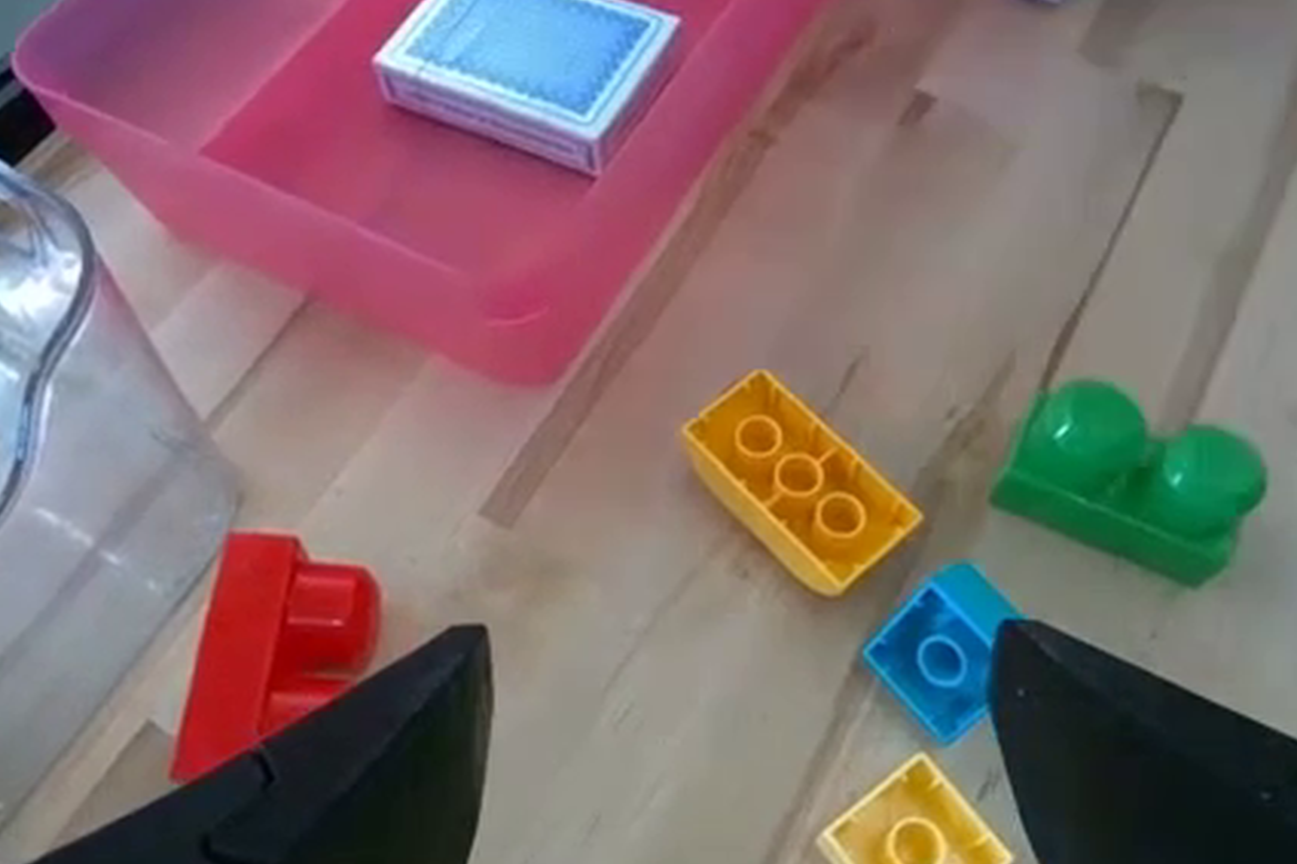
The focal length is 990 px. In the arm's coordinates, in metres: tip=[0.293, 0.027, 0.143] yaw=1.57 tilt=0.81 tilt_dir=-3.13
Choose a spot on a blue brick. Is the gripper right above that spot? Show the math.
Blue brick: at (932, 648)
Where the gripper would land: (711, 839)
Offset right in the picture ≈ 0.056 m
Offset up in the picture ≈ 0.043 m
Picture right, in the arm's axes = (cos(yaw), sin(yaw)) = (cos(1.57), sin(1.57)) = (0.001, 1.000)
Picture up, in the arm's axes = (-sin(yaw), cos(yaw)) = (-1.000, 0.001)
Move = offset right × picture right + offset up × picture up = 0.056 × (0.001, 1.000) + 0.043 × (-1.000, 0.001) = (-0.043, 0.056) m
Target = tip + move = (0.293, 0.027) + (-0.043, 0.056) = (0.250, 0.083) m
Length of the move = √((-0.043)² + 0.056²) = 0.071 m
Lined up (within 0.02 m)? 0.071 ≥ 0.02, so no
